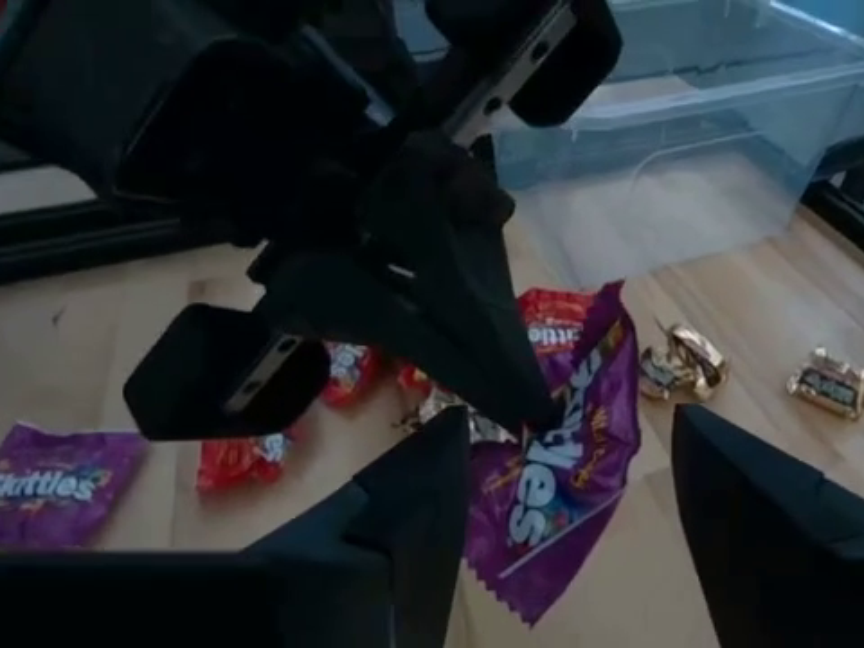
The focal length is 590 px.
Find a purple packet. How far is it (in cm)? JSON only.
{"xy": [546, 485], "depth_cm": 13.3}
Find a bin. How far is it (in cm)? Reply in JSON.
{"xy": [654, 186], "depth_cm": 39.4}
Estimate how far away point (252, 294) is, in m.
0.44
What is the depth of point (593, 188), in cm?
37.6
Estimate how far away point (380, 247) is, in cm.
17.4
